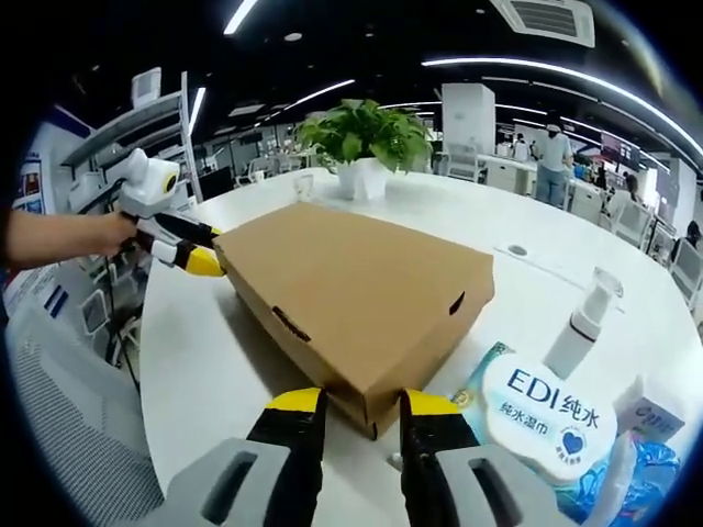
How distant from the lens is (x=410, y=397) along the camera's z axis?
0.097 metres

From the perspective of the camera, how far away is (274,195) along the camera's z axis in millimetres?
864

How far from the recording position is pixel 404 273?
0.493ft

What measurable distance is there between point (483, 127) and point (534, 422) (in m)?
5.597

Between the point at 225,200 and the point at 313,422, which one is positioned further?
the point at 225,200

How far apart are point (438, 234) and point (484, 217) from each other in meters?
0.189

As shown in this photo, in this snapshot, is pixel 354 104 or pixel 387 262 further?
pixel 354 104

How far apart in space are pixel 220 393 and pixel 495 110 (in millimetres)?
6946

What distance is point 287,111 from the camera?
4886 millimetres

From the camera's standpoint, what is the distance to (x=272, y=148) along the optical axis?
204.54 inches

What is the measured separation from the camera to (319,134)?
53.3 centimetres

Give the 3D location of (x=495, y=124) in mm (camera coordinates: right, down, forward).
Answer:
(3298, -3940, 4056)

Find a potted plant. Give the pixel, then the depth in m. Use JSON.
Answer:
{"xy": [357, 147], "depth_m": 0.477}

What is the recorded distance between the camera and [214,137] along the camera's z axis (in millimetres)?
4381

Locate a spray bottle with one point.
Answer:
[581, 320]

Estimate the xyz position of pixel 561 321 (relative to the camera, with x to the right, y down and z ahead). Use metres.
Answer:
(0.255, 0.049, 0.214)

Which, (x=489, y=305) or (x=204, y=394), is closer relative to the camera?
(x=204, y=394)

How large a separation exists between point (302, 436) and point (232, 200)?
1174mm

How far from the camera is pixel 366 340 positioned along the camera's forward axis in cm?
11.0
